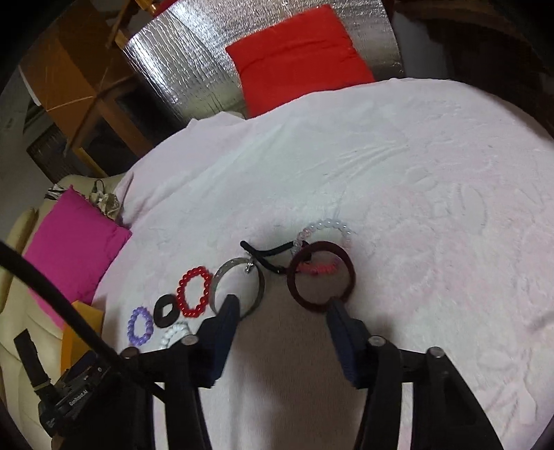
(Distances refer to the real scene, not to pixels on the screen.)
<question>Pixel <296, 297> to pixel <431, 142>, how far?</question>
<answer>I'd say 24 centimetres.</answer>
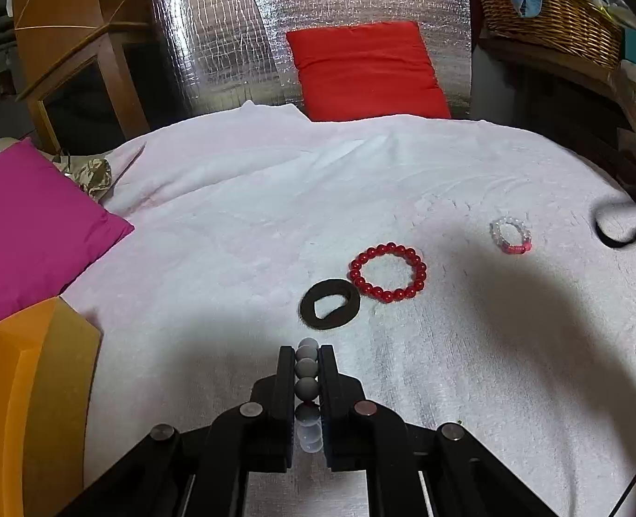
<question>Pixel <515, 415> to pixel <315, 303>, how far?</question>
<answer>I'd say 17 centimetres.</answer>
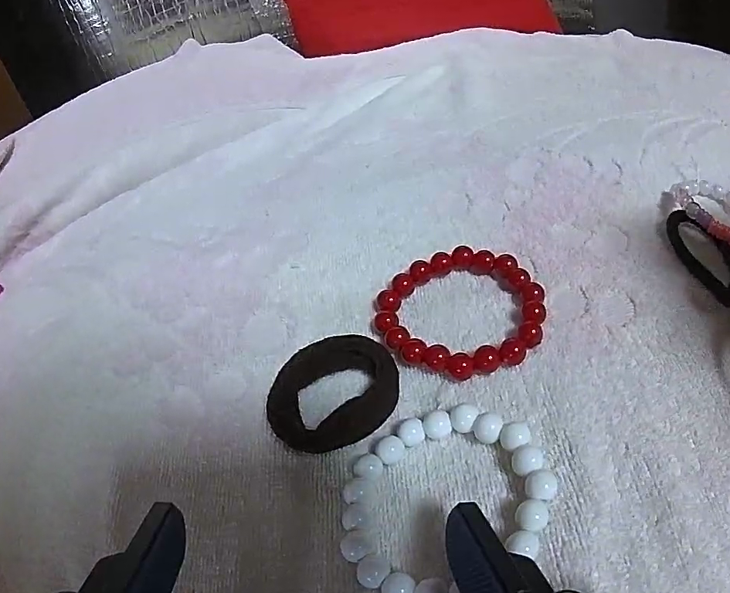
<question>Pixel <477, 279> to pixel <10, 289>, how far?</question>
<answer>I'd say 36 centimetres.</answer>
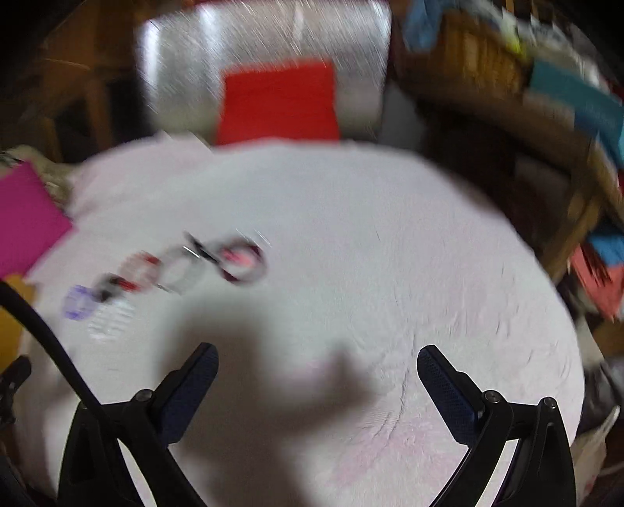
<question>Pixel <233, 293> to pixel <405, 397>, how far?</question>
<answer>I'd say 19 centimetres.</answer>
